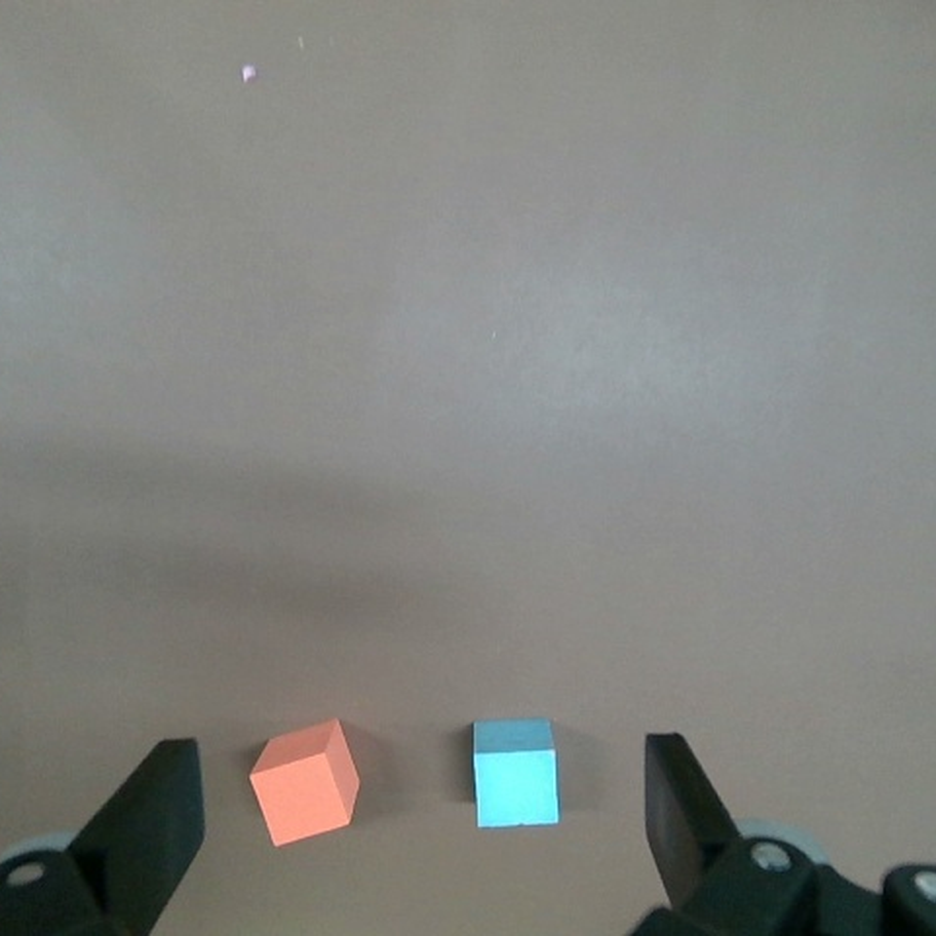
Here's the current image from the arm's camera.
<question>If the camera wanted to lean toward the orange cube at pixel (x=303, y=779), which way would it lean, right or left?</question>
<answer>left</answer>
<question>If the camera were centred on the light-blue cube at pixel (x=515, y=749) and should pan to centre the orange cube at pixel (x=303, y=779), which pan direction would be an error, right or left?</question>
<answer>right</answer>
